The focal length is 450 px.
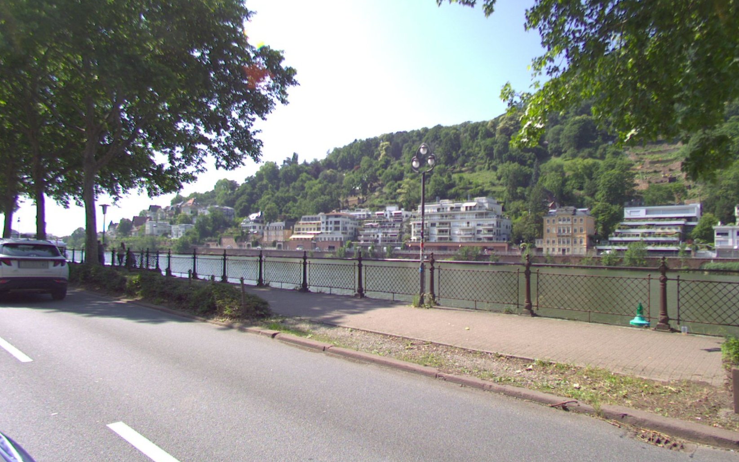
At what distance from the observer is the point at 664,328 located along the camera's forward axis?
783cm

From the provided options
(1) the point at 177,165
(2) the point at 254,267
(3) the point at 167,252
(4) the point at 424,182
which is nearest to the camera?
(4) the point at 424,182

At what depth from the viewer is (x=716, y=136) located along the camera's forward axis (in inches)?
289

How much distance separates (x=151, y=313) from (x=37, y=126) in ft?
86.5

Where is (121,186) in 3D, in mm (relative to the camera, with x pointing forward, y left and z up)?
(39735, 21820, 3795)

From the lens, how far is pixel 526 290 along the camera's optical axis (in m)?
9.54

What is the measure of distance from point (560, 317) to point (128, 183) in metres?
40.2

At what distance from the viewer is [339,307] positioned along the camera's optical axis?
36.4 feet

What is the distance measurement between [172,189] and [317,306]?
2689cm

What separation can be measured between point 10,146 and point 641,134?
47151mm

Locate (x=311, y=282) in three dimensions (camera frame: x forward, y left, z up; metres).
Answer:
(14.49, 1.86, -1.60)

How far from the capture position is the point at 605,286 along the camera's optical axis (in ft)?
28.1

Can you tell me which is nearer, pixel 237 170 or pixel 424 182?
pixel 424 182

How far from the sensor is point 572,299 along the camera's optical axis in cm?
895

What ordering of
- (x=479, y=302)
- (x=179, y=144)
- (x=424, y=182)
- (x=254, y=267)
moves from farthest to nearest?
(x=179, y=144)
(x=254, y=267)
(x=424, y=182)
(x=479, y=302)

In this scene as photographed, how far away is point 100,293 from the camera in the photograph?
1472 centimetres

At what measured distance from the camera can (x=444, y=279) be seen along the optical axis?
10.9 metres

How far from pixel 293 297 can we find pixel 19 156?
37671mm

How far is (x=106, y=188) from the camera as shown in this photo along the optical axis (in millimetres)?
38650

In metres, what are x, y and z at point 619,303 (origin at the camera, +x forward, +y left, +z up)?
(8.38, -4.72, -1.33)

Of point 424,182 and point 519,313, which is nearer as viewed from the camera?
point 519,313

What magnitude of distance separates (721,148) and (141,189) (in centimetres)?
3804

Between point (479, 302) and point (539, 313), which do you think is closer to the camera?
point (539, 313)
